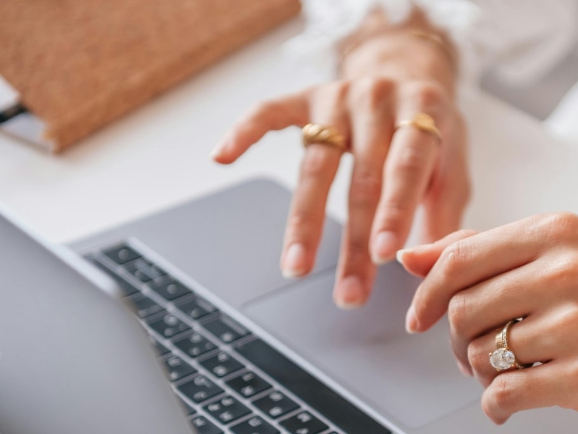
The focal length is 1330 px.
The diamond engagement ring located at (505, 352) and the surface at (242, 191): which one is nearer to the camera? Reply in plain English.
From the camera's viewpoint, the closer of the diamond engagement ring located at (505, 352) and the surface at (242, 191) is the diamond engagement ring located at (505, 352).
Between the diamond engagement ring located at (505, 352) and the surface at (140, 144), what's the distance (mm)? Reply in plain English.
The diamond engagement ring located at (505, 352) and the surface at (140, 144) are 343 mm apart.
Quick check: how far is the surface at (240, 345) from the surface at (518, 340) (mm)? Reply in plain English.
The direct distance between the surface at (240, 345) and the surface at (518, 340) works out to 152 mm.
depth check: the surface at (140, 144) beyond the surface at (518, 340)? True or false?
True.
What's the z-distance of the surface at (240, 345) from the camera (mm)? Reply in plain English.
In camera coordinates, the surface at (240, 345) has a depth of 631 mm.
